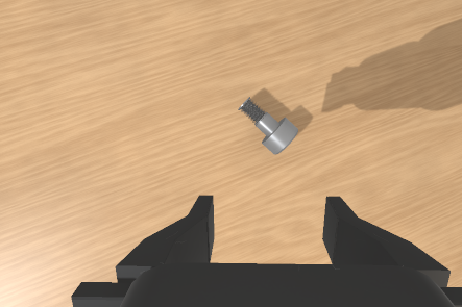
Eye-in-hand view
tool tip to the bolt along axis: 11.6cm
L/R of the bolt w.r.t. gripper: right
lateral correction for the spot at pixel (x=408, y=90): right
the spot at pixel (x=408, y=90) z-depth: 28.0cm
